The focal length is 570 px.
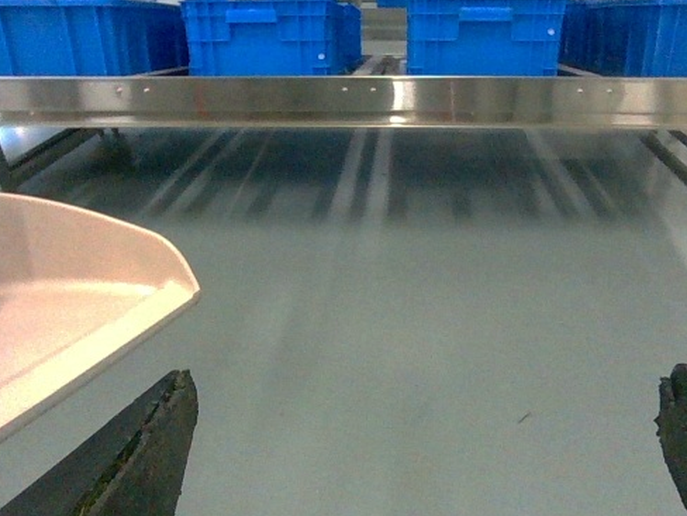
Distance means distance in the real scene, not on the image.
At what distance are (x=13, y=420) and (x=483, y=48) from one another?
1.140 metres

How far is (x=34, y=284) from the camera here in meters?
0.313

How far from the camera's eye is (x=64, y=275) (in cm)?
31.6

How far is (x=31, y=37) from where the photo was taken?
1.194m

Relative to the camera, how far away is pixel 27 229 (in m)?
0.311

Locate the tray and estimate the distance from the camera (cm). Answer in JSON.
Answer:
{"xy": [51, 295], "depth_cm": 30.9}

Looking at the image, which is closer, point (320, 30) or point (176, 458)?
point (176, 458)

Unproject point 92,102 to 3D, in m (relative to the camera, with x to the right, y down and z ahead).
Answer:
(-0.532, -0.330, 1.220)

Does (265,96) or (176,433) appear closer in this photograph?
(176,433)

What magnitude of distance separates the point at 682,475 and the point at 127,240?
0.283 meters

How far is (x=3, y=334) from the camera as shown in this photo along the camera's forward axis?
0.279 meters

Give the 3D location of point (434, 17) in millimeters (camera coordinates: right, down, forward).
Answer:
(186, -492, 1147)

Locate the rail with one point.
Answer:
(376,95)

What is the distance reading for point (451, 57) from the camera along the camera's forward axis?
3.858 ft

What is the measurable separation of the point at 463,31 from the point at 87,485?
1.219 meters

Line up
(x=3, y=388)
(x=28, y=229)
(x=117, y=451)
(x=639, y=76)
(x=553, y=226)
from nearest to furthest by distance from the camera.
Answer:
1. (x=117, y=451)
2. (x=3, y=388)
3. (x=28, y=229)
4. (x=639, y=76)
5. (x=553, y=226)

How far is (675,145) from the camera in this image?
178.3cm

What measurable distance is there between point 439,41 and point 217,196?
0.770 m

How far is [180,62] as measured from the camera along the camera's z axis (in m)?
1.479
